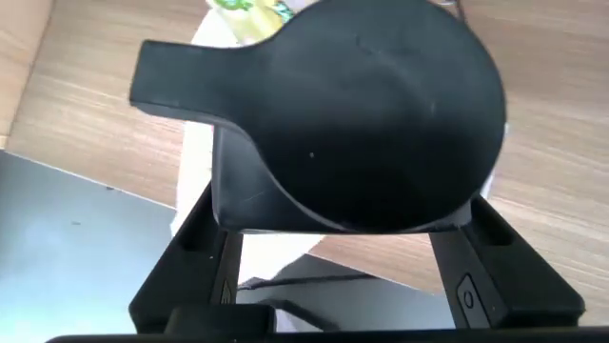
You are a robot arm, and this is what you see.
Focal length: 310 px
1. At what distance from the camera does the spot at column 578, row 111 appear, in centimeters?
35.1 centimeters
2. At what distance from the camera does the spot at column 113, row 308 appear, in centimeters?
103.5 centimeters
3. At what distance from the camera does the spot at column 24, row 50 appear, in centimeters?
44.0 centimeters
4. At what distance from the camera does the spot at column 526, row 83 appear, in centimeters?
36.0 centimeters
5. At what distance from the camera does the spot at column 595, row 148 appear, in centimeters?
34.6 centimeters
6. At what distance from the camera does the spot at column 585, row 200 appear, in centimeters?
34.3 centimeters
